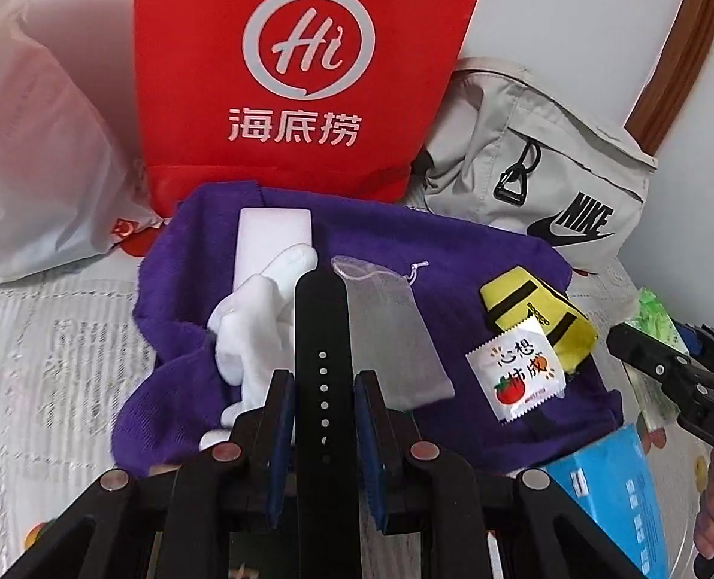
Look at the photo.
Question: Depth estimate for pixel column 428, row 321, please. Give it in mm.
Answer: about 283mm

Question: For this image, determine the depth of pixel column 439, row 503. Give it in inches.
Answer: about 2.5in

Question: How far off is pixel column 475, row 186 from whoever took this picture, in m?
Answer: about 0.319m

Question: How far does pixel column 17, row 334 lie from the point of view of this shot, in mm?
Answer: about 172mm

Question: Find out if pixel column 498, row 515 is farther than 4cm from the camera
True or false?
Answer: true

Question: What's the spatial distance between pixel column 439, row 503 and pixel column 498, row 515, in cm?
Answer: about 1.8cm

